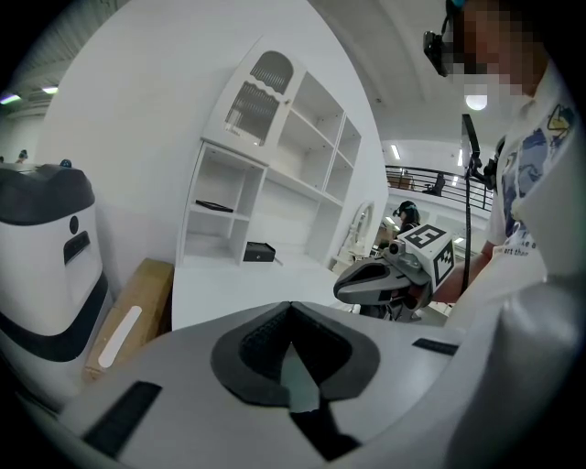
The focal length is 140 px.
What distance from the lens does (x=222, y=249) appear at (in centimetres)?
75.0

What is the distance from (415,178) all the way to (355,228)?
146.87 inches

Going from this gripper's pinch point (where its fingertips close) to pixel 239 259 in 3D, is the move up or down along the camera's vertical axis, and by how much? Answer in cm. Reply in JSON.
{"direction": "down", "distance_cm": 7.1}

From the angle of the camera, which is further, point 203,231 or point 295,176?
point 295,176

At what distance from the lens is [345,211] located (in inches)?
55.14

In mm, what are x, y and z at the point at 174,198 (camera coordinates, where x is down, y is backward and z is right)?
(-180, -552, -587)

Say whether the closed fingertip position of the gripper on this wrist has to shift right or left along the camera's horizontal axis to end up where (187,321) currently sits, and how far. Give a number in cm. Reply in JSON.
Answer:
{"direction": "left", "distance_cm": 27.9}

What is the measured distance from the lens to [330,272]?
98.4cm

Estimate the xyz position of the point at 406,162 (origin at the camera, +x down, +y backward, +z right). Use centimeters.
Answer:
(-210.3, -308.3, 333.9)

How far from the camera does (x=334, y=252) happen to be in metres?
1.50

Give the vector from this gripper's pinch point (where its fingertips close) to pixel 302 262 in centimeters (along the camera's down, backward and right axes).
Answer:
(15.4, -89.6, 6.6)

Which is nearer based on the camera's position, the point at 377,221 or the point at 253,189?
the point at 253,189

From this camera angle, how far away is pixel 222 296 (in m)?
0.42

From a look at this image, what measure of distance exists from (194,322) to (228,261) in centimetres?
39.6

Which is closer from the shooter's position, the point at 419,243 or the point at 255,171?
the point at 419,243

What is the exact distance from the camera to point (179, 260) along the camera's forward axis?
46.2 centimetres

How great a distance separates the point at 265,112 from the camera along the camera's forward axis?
1.536 ft

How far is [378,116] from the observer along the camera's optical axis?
2.44 metres

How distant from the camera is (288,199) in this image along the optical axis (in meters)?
0.97

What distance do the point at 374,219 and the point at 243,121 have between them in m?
2.21

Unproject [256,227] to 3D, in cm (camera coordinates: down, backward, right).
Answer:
(-4.5, -88.6, -23.4)

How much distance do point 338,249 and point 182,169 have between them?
1.54 metres

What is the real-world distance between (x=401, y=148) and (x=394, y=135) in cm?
48.2

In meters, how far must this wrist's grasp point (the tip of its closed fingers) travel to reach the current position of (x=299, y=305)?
0.01

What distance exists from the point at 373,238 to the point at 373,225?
0.956 feet

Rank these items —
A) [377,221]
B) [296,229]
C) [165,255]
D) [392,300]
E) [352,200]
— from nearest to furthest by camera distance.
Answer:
[392,300], [165,255], [296,229], [352,200], [377,221]

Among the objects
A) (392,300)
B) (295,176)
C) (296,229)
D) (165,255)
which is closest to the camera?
(392,300)
